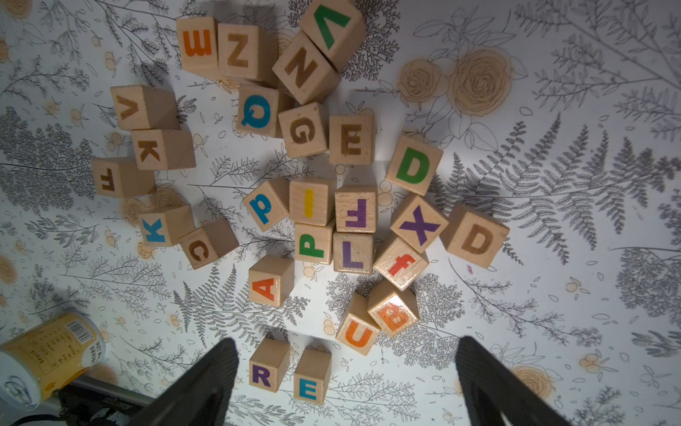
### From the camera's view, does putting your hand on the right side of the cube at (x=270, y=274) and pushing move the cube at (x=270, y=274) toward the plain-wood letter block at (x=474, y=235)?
no

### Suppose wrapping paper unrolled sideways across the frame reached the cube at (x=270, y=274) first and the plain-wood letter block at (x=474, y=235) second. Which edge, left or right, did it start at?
left

